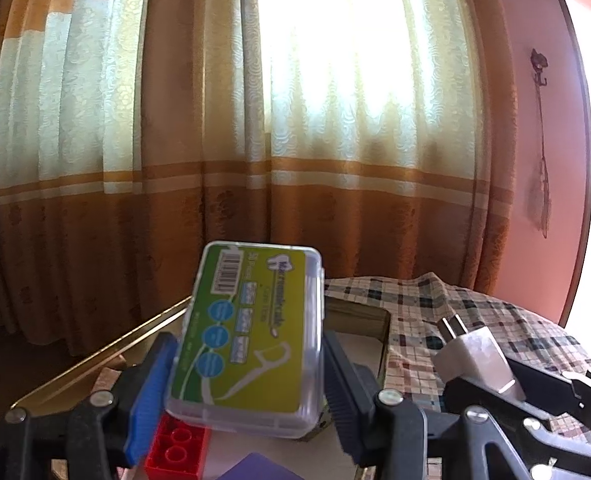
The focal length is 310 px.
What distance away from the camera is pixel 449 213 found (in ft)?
2.317

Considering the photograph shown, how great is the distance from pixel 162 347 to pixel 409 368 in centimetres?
27.3

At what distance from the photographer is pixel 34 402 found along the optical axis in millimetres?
123

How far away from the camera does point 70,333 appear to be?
912 millimetres

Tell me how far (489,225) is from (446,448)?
0.741 m

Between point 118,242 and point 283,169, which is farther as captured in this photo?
point 118,242

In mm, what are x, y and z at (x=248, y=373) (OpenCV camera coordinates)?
(-14, 43, 93)

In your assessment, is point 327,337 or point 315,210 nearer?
point 327,337

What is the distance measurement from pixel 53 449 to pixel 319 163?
73.4 centimetres

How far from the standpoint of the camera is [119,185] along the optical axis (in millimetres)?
759

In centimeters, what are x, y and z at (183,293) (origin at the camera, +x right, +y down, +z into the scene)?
(-29.0, 14.0, 76.3)

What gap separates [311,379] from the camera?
9.5 cm

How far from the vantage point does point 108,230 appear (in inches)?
31.57

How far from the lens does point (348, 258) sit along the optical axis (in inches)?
29.30

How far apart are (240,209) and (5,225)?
1.002m

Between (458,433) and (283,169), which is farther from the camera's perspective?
(283,169)

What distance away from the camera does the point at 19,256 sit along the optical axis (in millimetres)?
875
